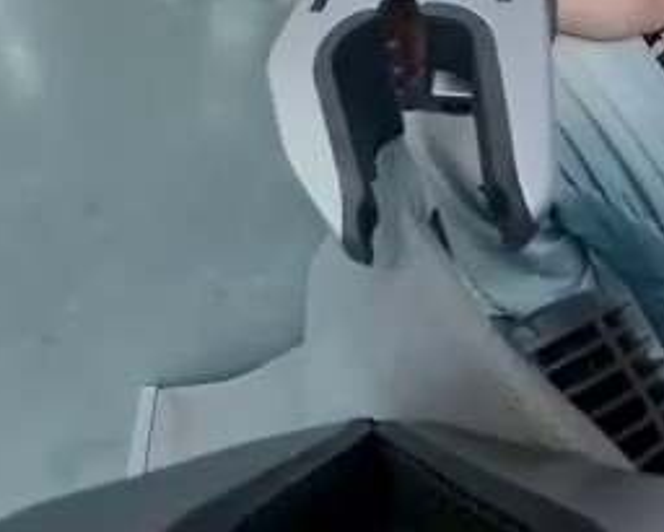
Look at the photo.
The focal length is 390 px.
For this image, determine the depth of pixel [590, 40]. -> about 11.3 in
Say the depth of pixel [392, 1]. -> about 5.0 in
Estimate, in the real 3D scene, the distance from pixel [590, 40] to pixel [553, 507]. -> about 15.6 in
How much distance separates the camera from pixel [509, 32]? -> about 4.2 in
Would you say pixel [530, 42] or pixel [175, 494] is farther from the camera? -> pixel [530, 42]
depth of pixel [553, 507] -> about 2.3 in
